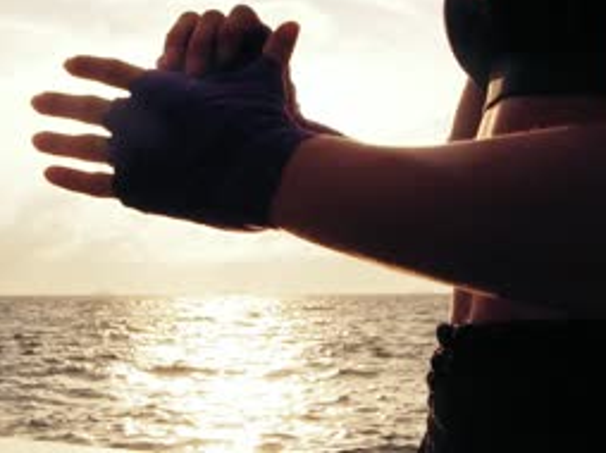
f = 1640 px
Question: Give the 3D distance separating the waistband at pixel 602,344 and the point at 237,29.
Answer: 0.267 m.

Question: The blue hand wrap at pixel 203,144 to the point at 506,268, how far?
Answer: 0.184 m.

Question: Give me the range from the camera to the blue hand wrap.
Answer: 0.894 m.

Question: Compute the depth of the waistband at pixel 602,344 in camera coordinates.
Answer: 0.888 m.

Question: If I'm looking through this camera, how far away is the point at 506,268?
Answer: 0.824 m.

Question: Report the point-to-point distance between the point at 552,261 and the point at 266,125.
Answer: 0.176 m.

